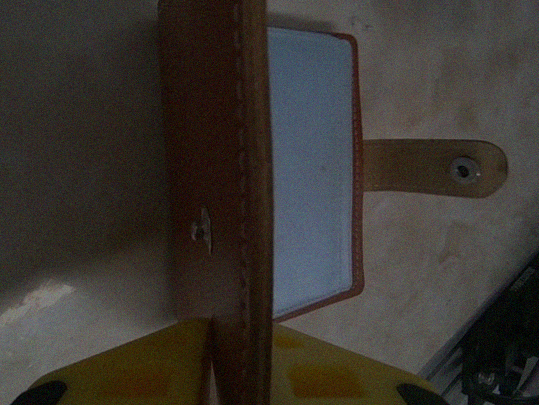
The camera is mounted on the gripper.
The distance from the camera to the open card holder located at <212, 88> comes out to 0.072 metres.
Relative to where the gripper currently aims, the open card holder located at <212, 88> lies 0.004 metres left and 0.055 metres up.
